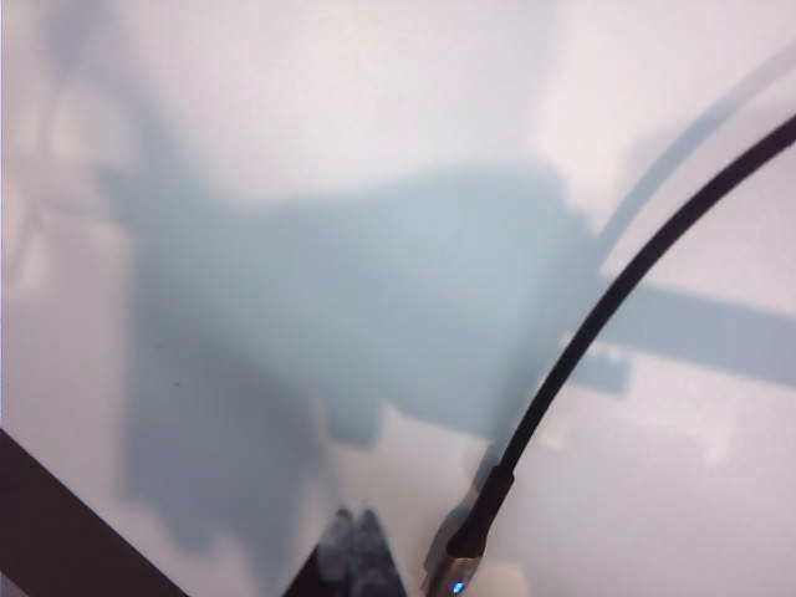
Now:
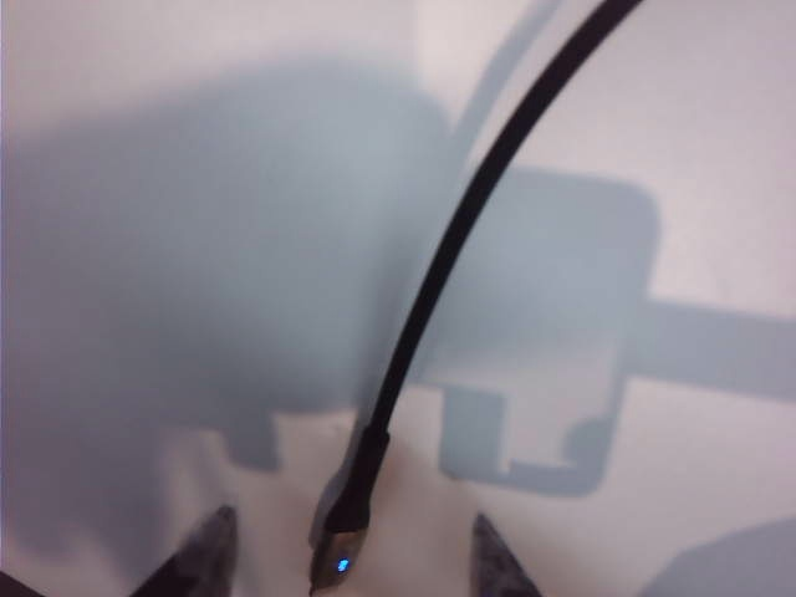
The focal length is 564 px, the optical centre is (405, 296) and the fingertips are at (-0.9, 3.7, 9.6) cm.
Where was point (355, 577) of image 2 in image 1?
[465, 595]
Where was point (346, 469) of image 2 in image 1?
[469, 497]
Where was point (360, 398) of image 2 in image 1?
[490, 438]
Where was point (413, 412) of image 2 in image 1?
[535, 461]
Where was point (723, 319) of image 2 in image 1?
out of view
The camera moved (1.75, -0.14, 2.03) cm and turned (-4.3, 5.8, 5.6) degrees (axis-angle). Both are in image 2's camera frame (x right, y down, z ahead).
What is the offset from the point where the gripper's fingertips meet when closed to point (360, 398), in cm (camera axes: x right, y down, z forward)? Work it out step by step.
Same point in image 1: (490, 438)
Lens distortion: small
Without the rotation = (490, 438) rotated by (4.3, -5.8, -5.6) degrees = (443, 387)
Parallax in x = 443 - 360 = 83 px
Pixels from centre = 443 - 405 = 38 px
Depth = (focal length · move right - pixels from centre · move ahead) / parallax = (564 · 1.75 - 38 · 2.03) / 83 = (987 - 77.14) / 83 = 909.86 / 83 = 11.0 cm
Right of the camera = (x - centre x) · depth / focal length = (360 - 405) · 11.0 / 564 = -0.9 cm
Down from the camera = (y - centre y) · depth / focal length = (398 - 296) · 11.0 / 564 = 2.0 cm
Offset = (right, down, depth) - fingertips = (-0.9, 2.0, 11.0) - (-0.9, 3.7, 9.6) = (0.0, -1.7, 1.4) cm
If I closed now, would that point be between the fingertips? no
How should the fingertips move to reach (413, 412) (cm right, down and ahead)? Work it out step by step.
Same point in image 1: (535, 461)
Lens distortion: small
Without the rotation = (535, 461) rotated by (4.3, -5.8, -5.6) degrees = (487, 403)
Parallax in x = 487 - 413 = 74 px
Pixels from centre = 487 - 405 = 82 px
Depth = (focal length · move right - pixels from centre · move ahead) / parallax = (564 · 1.75 - 82 · 2.03) / 74 = (987 - 166.46) / 74 = 820.54 / 74 = 11.1 cm
Right of the camera = (x - centre x) · depth / focal length = (413 - 405) · 11.1 / 564 = 0.2 cm
Down from the camera = (y - centre y) · depth / focal length = (412 - 296) · 11.1 / 564 = 2.3 cm
Offset = (right, down, depth) - fingertips = (0.2, 2.3, 11.1) - (-0.9, 3.7, 9.6) = (1.1, -1.4, 1.5) cm
If I closed now, would that point be between the fingertips? no
